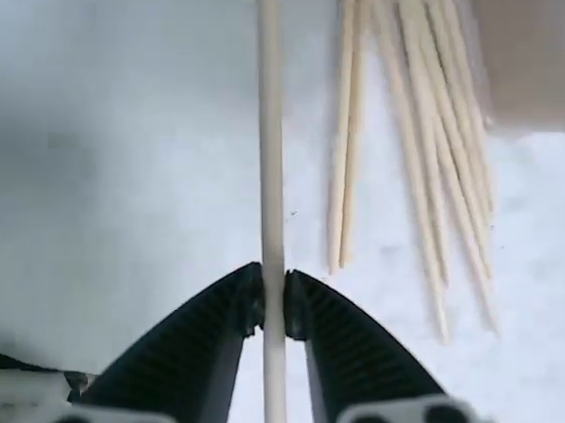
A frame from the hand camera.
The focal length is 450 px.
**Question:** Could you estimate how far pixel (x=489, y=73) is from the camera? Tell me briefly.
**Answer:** Pixel (x=489, y=73) appears at a camera distance of 20.1cm.

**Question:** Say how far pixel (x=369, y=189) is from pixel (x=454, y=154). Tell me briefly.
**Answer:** Pixel (x=369, y=189) and pixel (x=454, y=154) are 4.4cm apart.

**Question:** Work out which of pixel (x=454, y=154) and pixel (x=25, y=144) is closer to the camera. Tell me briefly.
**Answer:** Comparing pixel (x=454, y=154) with pixel (x=25, y=144), the nearer to the camera is pixel (x=25, y=144).

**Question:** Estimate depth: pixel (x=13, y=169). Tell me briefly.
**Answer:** Along the camera's viewing axis, pixel (x=13, y=169) is 17.8cm out.

